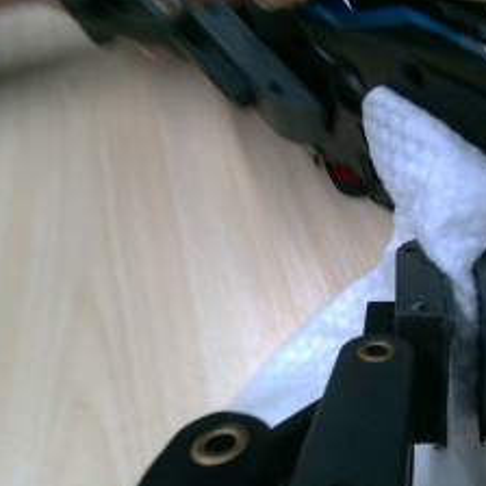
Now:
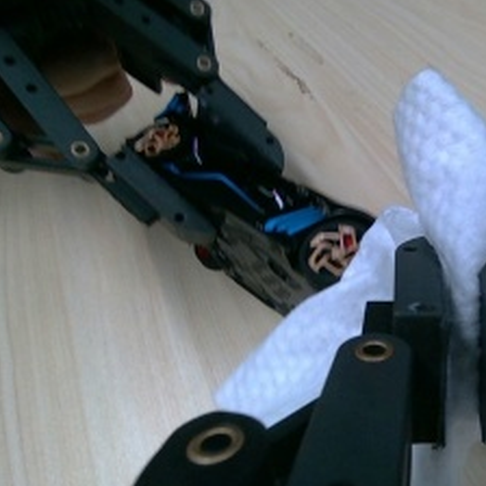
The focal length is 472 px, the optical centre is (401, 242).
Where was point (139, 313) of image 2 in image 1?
[226, 135]
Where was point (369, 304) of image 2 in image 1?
on the gripper
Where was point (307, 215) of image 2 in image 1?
moved
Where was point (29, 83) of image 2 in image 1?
out of view
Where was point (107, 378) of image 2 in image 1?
[195, 191]
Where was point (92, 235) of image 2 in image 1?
[182, 74]
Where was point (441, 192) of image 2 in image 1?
moved
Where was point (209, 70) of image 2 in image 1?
moved
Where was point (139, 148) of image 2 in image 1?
moved
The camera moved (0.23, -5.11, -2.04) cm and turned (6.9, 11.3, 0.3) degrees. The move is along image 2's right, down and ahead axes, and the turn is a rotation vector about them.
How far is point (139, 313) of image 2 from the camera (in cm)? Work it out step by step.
In image 1: (226, 135)
Lens distortion: small
With the camera's turn undone = (226, 135) rotated by (-6.9, -11.3, -0.3) degrees = (115, 187)
Parallax in y = 187 - 313 = -126 px
Pixels from centre = 187 - 242 = -55 px
Depth = (focal length * move down - pixels from centre * move ahead) / parallax = (472 * (-5.11) - (-55) * (-2.04)) / (-126) = (-2411.92 - 112.2) / (-126) = -2524.12 / (-126) = 20.0 cm
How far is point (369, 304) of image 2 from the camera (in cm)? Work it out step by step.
In image 1: it moves with the camera, so can't triangulate
Depth by eye: about 9.2 cm
